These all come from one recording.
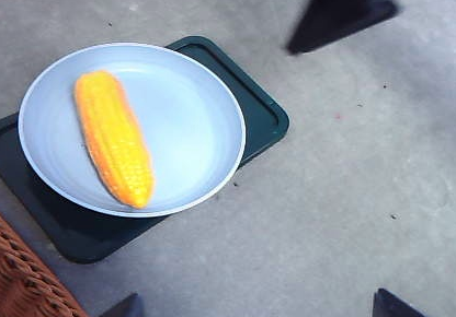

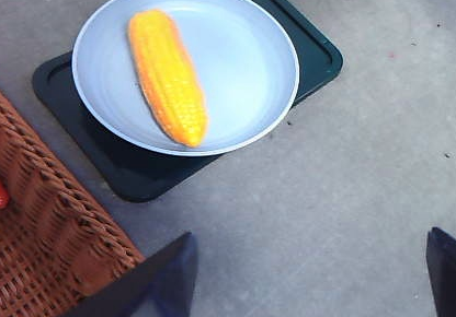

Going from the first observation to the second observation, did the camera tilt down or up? down
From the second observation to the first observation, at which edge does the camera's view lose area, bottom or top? bottom
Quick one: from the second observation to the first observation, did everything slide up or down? down
